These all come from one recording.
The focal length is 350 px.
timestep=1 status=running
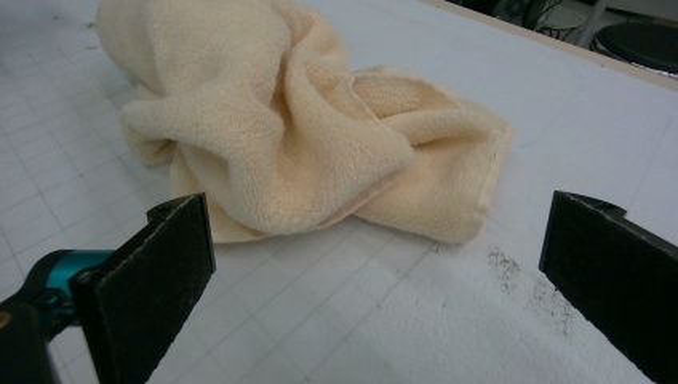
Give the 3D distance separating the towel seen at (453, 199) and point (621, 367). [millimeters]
Best guess: 104 mm.
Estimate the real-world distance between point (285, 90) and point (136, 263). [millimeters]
Around 146 mm, point to point.
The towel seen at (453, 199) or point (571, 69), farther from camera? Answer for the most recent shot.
Point (571, 69) is further.
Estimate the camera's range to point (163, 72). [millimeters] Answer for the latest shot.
It's about 183 mm away.
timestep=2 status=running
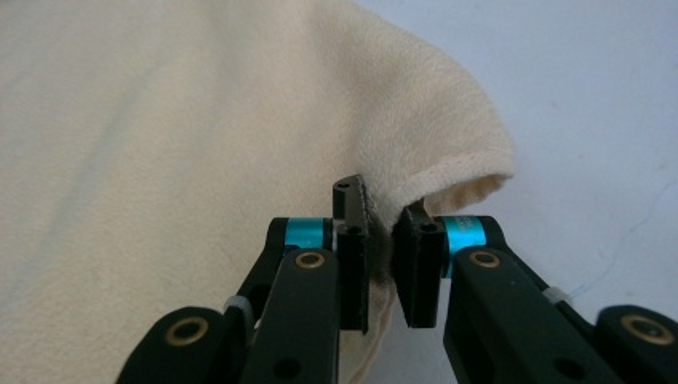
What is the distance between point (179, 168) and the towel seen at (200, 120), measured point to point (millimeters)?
It's about 26 mm.
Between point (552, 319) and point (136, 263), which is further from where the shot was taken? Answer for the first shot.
That would be point (552, 319).
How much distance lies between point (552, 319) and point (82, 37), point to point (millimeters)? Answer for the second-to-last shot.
Around 469 mm, point to point.
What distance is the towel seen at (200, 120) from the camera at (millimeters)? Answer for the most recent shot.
Close to 164 mm.
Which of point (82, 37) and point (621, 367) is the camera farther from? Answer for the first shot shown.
Point (82, 37) is deeper.
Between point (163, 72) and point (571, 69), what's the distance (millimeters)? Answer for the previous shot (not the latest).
roughly 372 mm
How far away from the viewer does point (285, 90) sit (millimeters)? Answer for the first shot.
192 mm or so.
